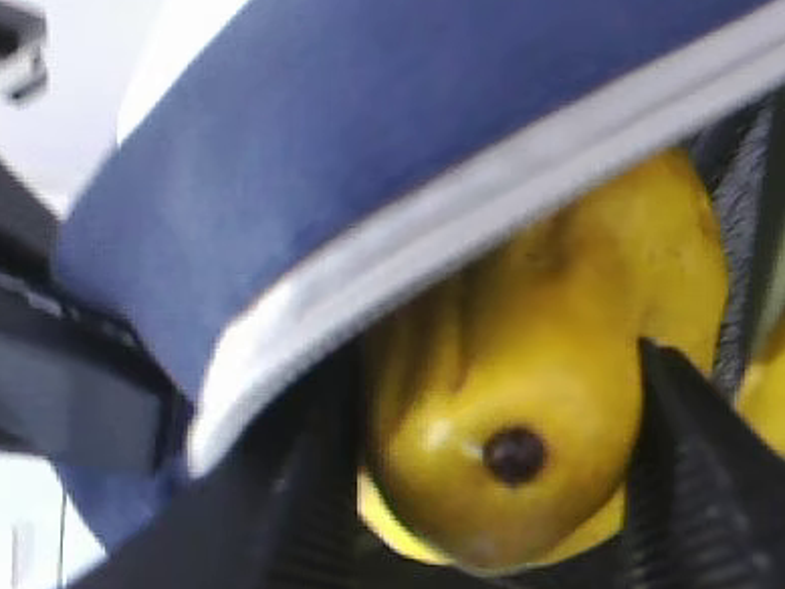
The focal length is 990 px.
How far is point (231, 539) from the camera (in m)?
0.077
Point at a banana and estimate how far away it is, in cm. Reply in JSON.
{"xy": [505, 380], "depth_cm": 9.6}
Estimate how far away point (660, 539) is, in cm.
10.1
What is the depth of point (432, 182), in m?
0.089
